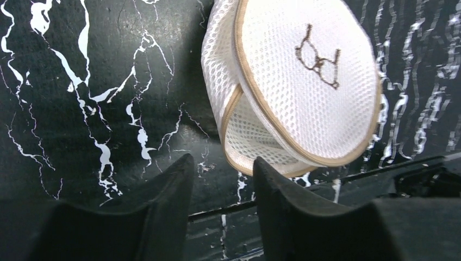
How far do I shift left or right to line up with the laundry bag located at <293, 84>? Use millimetres. Roughly is fine. Reply in plain English.

Estimate: 51 millimetres right.

What forward advance puts the fingertips level with the laundry bag located at <293, 84>? Use millimetres. Roughly is fine. Reply in plain English.

Roughly 54 millimetres ahead of the tips.

